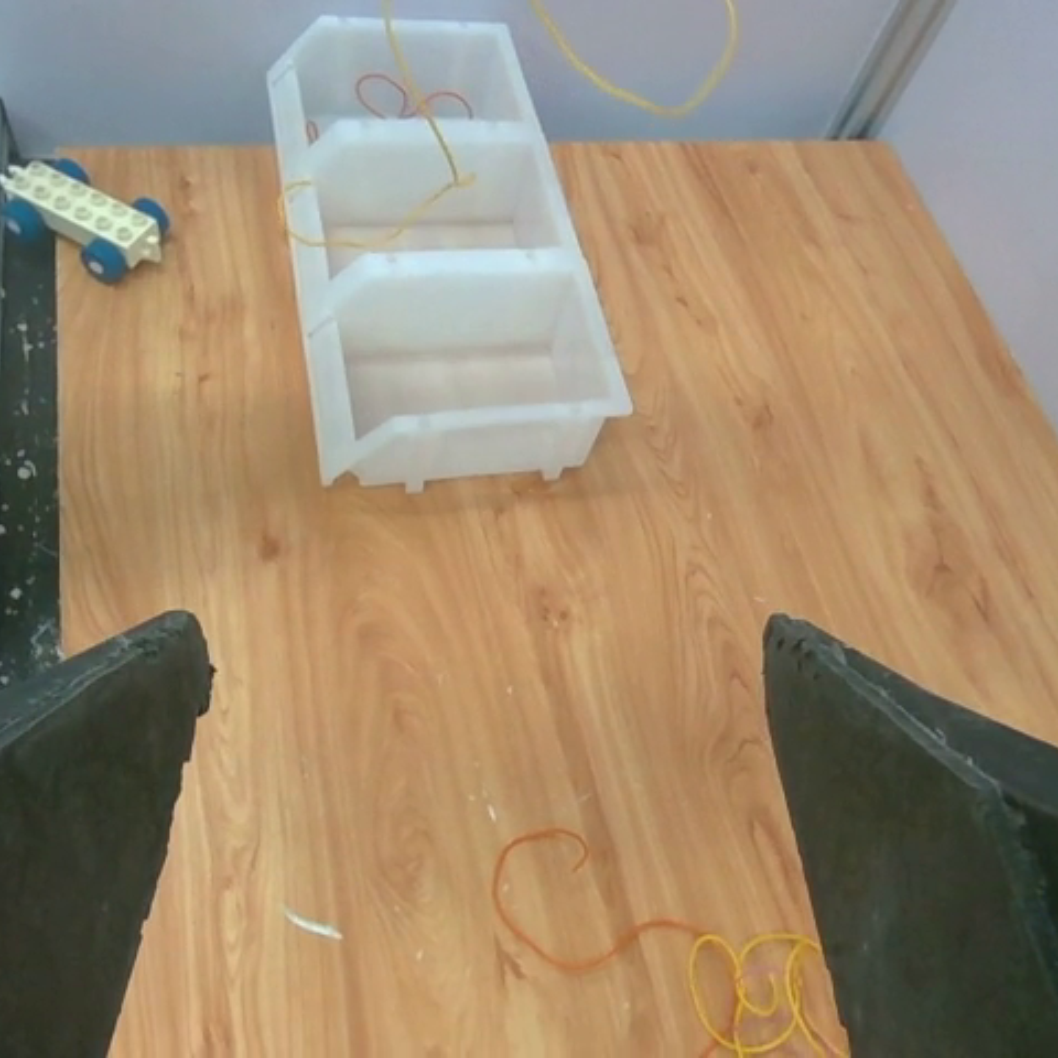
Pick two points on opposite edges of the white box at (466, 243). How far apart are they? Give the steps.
Physical size ≈ 18.2 cm
Edge pixels: (294, 267), (571, 229)
Apparent size = √((571 − 294)² + (267 − 229)²) = 280 px
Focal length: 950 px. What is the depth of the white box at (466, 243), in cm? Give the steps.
Depth = focal length × physical size ÷ apparent size = 950 × 18.2 ÷ 280 = 61.8 cm
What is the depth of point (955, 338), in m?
0.753
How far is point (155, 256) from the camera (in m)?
0.631
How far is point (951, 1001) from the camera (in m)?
0.084
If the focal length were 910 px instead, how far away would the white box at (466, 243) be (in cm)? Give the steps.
Depth = focal length × physical size ÷ apparent size = 910 × 18.2 ÷ 280 = 59.1 cm
